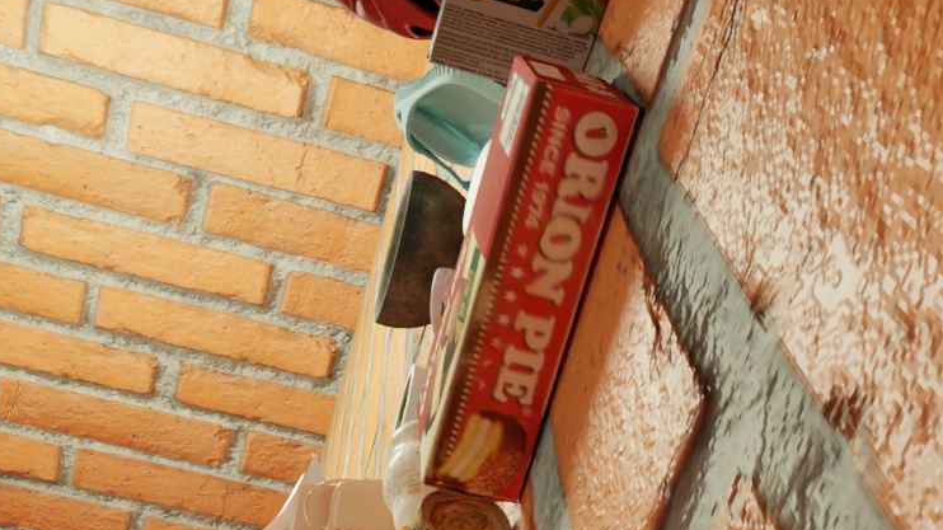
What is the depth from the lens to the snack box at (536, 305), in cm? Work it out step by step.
Edge pixels: (582, 70), (455, 491)
True size parallel to the image plane ≈ 25.4 cm
Size in pixels = sqrt((582 - 455)^2 + (491 - 70)^2) = 440 px
Focal length ≈ 1170 px
Distance = focal length * true size / size in pixels = 1170 * 25.4 / 440 = 67.5 cm
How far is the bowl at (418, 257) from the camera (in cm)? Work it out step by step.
Edge pixels: (440, 178), (402, 328)
True size parallel to the image plane ≈ 15.8 cm
Size in pixels = sqrt((440 - 402)^2 + (328 - 178)^2) = 155 px
Distance = focal length * true size / size in pixels = 1170 * 15.8 / 155 = 119.3 cm
